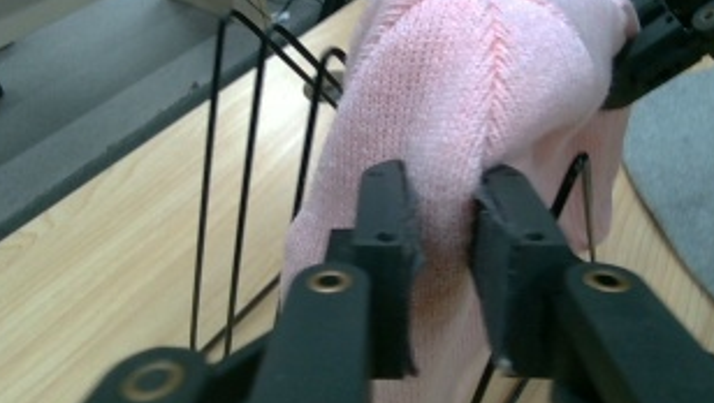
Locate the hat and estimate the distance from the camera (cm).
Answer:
[476, 47], 10.1 cm

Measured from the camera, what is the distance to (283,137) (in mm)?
420

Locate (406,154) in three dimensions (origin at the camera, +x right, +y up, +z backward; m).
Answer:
(0.011, 0.011, -0.113)

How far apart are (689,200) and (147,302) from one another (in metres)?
0.361

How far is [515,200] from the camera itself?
8.7 cm

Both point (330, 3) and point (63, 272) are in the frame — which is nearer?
point (63, 272)

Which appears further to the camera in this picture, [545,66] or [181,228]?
[181,228]

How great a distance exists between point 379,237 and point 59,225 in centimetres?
38.2

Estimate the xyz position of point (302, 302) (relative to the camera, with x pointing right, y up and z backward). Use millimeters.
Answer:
(-7, -13, -68)

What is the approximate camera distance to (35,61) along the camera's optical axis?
66.22 inches

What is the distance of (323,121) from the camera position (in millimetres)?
427

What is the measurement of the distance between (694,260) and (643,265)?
0.029 m

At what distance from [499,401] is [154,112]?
1384 millimetres

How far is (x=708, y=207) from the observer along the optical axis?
31.7cm

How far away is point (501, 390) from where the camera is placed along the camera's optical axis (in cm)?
26.7

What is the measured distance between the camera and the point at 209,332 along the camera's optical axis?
31.3 centimetres

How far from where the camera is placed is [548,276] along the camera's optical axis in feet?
0.248

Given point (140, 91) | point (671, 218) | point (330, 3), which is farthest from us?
point (140, 91)
